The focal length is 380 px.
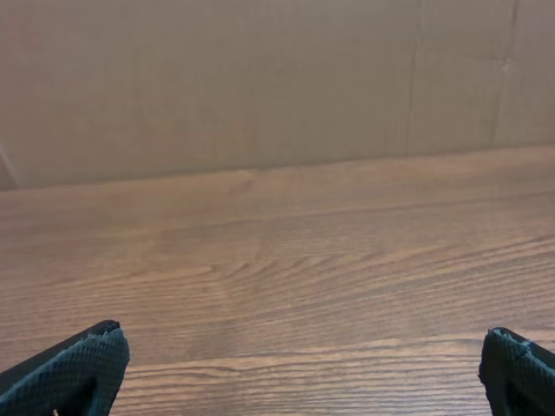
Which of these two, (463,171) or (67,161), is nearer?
(463,171)

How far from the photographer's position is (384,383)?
0.26 meters

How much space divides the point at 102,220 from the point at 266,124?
0.27 metres

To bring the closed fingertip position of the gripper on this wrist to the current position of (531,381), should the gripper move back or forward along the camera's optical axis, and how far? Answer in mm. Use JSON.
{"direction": "back", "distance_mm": 23}

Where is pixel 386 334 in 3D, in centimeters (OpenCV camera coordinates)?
(8.9, 10.3, 29.9)

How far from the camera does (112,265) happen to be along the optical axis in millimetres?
425

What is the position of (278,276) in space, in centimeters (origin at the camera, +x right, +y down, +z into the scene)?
(0.1, 6.9, 37.7)

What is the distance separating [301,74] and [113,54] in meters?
0.26

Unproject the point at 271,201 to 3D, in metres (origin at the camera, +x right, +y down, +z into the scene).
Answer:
(-0.008, -0.009, 0.515)

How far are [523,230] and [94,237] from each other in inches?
19.97

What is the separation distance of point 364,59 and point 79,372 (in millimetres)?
549

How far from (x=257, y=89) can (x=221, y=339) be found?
1.234 feet

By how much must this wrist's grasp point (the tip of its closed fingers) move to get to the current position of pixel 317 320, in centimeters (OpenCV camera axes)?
(2.8, 6.3, 22.6)

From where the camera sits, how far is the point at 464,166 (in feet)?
1.81

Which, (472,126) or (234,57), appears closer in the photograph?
(234,57)

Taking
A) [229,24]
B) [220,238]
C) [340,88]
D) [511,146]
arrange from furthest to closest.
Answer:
1. [511,146]
2. [340,88]
3. [229,24]
4. [220,238]

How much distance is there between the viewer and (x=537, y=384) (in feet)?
0.23

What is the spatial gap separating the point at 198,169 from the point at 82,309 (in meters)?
0.31

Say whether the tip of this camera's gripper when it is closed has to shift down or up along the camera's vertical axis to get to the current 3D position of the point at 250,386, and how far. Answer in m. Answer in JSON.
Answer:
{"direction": "down", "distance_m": 0.096}

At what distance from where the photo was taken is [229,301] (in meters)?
0.35

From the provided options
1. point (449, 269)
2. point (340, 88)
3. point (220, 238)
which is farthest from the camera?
point (340, 88)

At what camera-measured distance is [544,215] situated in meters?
0.42

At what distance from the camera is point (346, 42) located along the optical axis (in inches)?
20.75

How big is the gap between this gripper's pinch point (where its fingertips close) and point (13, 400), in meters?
0.06

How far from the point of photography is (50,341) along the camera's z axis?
0.34 metres

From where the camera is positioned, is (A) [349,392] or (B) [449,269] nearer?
(A) [349,392]

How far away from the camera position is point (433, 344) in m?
0.28
